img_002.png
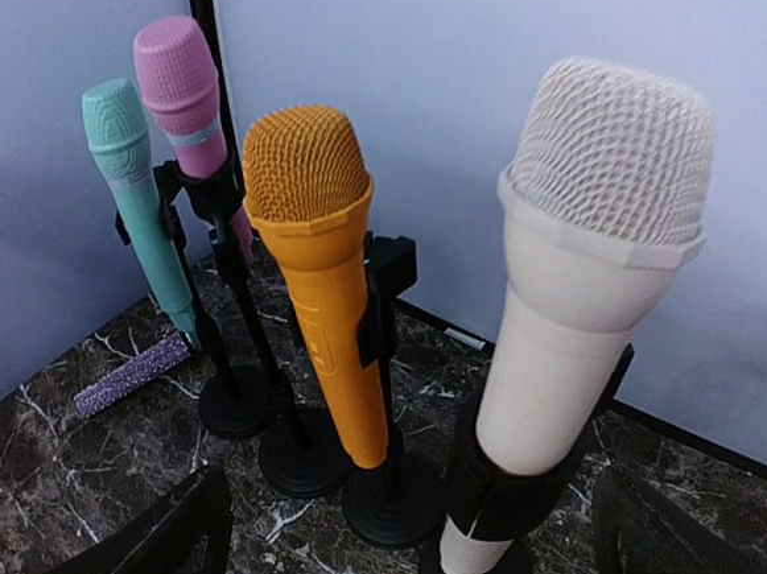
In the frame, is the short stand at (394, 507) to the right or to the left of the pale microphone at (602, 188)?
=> Left
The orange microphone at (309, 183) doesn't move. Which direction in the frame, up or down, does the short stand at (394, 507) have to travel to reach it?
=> Up
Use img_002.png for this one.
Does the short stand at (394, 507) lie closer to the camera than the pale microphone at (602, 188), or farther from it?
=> Farther
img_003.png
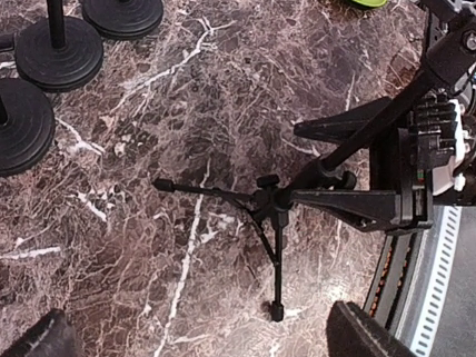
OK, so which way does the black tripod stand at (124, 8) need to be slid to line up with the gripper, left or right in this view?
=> Right
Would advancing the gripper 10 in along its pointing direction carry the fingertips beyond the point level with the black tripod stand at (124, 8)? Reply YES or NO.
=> NO
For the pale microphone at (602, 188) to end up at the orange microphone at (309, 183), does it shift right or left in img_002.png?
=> Left
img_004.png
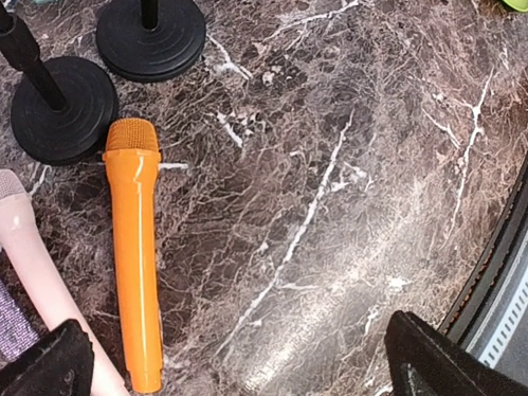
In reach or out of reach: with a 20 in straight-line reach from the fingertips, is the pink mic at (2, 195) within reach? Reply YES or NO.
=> YES
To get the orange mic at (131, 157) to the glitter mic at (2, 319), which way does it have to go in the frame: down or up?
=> Down
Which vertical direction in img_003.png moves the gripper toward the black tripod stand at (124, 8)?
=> Up
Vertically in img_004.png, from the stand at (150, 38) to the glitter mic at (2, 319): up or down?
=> Down
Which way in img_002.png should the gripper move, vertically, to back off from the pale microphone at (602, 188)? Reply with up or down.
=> Down
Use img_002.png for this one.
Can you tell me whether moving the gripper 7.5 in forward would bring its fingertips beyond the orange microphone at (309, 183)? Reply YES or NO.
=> YES
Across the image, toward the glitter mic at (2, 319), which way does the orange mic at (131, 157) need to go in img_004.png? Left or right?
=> Left
